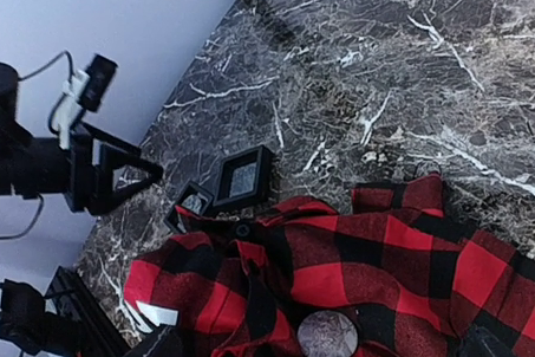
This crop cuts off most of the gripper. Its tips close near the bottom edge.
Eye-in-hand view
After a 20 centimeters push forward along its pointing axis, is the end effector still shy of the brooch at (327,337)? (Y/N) N.
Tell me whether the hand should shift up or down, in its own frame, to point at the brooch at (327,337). Down.
